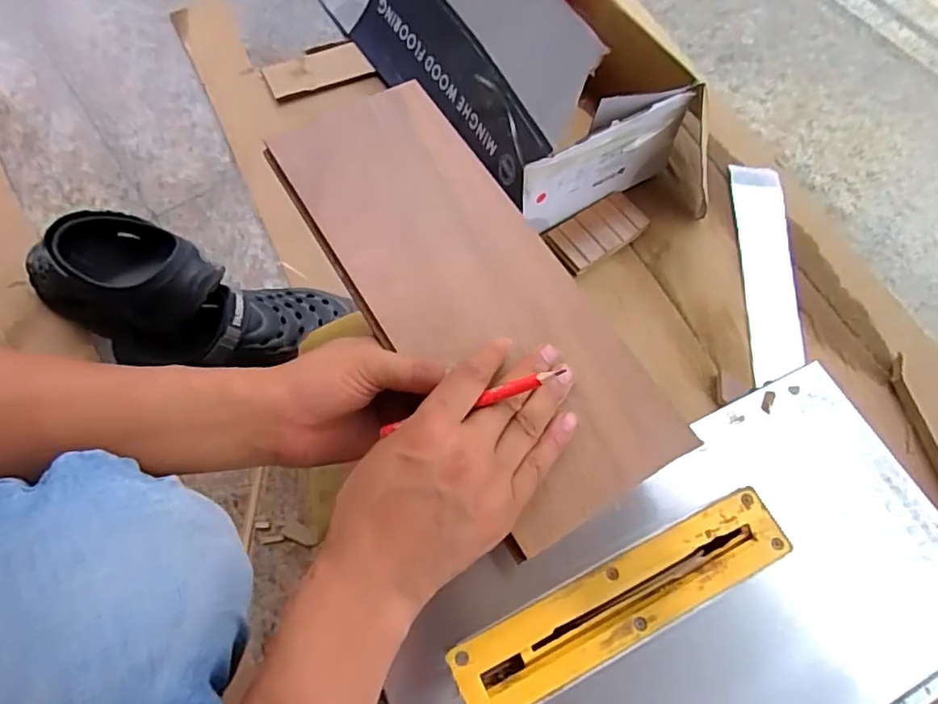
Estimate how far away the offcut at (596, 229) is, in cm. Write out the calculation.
Endpoints: (557, 256), (639, 209)
Physical size ~ 13.1 cm
Size in pixels = sqrt((639 - 557)**2 + (256 - 209)**2) = 95 px
Focal length ~ 590 px
Depth = focal length * physical size / size in pixels = 590 * 13.1 / 95 = 81.4 cm
